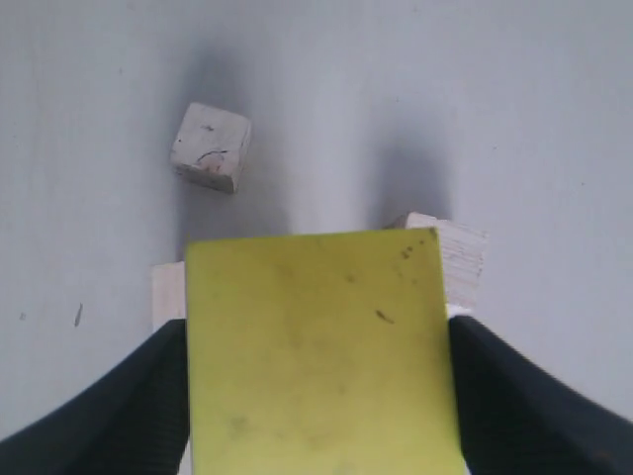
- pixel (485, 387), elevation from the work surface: 232 mm
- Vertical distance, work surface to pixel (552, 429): 253 mm
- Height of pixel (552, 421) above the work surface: 252 mm
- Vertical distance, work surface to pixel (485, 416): 232 mm
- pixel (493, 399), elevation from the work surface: 235 mm
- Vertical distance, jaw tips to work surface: 200 mm
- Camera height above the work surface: 323 mm
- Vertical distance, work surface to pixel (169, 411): 218 mm
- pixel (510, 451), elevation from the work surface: 240 mm
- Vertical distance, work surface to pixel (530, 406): 248 mm
